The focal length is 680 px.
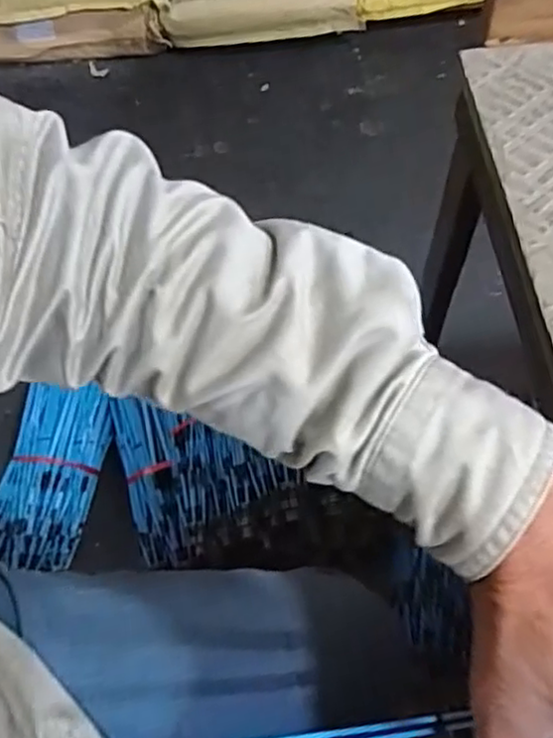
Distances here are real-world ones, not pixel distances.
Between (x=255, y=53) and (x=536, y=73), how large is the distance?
1120 millimetres

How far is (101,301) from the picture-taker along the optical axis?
25.1 cm

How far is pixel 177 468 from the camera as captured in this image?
2.954 ft

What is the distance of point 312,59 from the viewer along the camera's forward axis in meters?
1.34

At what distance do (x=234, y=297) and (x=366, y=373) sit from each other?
0.178ft

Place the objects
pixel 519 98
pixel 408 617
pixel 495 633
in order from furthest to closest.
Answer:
1. pixel 408 617
2. pixel 519 98
3. pixel 495 633

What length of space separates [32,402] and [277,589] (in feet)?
2.00

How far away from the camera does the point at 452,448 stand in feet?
0.79

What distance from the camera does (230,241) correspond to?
248mm

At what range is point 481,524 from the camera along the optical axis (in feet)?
0.78

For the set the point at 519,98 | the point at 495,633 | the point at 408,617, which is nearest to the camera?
the point at 495,633

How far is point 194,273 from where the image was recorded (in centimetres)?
24.6

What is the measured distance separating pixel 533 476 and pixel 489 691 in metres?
0.07

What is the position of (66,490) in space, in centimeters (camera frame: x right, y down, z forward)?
(-28.6, 15.8, 97.7)

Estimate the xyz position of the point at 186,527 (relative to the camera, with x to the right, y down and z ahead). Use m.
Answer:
(-0.107, 0.184, 0.865)

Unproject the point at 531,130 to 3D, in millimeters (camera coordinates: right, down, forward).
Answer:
(140, -131, 350)

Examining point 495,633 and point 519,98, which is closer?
point 495,633

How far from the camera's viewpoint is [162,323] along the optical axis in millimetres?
248

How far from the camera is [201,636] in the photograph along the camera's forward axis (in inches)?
18.82

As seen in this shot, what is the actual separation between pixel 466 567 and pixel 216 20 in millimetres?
1339

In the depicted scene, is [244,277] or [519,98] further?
[519,98]

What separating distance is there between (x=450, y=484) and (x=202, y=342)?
10.0 cm
